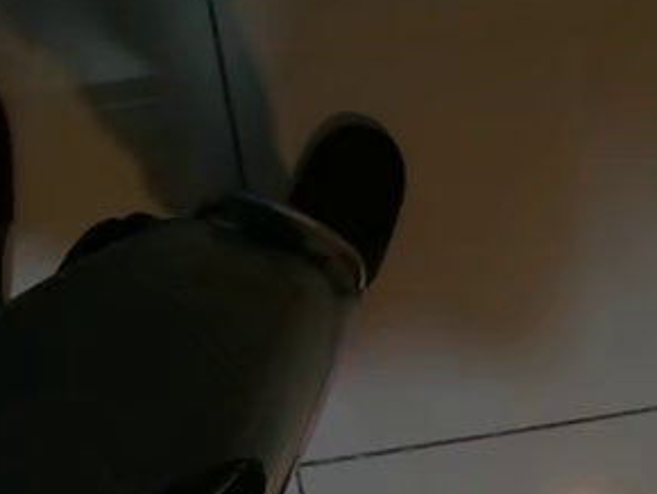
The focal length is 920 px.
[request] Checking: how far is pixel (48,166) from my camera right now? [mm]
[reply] 614 mm
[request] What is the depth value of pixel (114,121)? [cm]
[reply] 60.9 cm
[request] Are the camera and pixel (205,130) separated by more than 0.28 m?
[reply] yes
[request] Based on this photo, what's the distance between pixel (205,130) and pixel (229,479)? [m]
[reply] 0.517 m
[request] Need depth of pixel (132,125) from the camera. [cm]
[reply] 60.9 cm
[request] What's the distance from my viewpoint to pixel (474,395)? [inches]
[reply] 24.7 in
